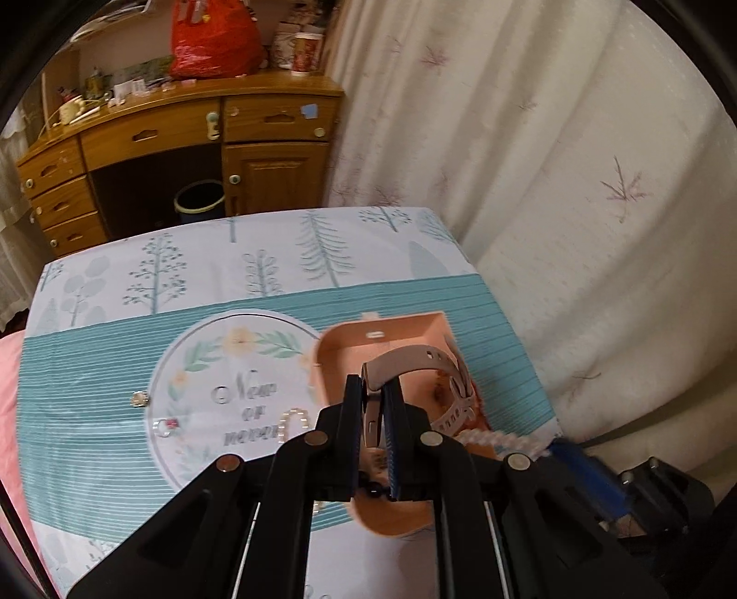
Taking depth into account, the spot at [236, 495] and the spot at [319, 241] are 328 mm apart.
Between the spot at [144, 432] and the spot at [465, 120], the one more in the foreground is the spot at [144, 432].
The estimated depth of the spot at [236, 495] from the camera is 54 mm.
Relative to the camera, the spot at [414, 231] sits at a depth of 411 mm.
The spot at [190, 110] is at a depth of 514 mm.
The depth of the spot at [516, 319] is 353 mm.
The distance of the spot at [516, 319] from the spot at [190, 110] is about 909 mm.
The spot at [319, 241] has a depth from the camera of 351 mm.
